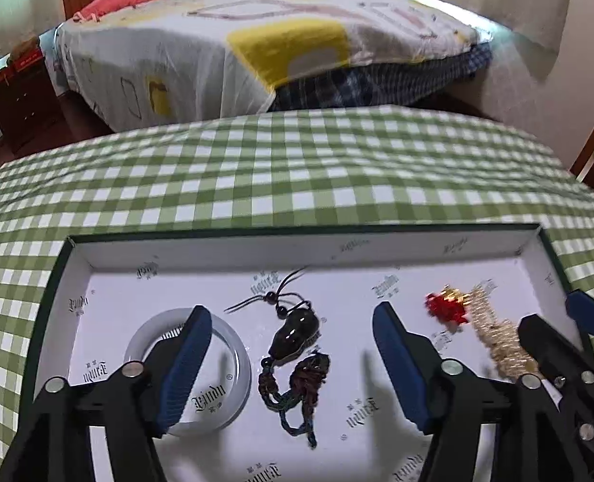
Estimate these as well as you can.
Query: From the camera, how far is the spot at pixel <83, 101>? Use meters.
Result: 1.422 meters from the camera.
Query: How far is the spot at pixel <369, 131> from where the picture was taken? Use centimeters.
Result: Around 30.1 centimeters.
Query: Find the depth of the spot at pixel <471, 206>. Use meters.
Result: Close to 0.207 meters.
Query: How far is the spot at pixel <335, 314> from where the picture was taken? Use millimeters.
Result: Approximately 160 millimeters.
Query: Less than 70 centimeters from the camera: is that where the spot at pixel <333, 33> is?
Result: yes
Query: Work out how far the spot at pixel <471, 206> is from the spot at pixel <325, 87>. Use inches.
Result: Best guess: 12.7 inches.
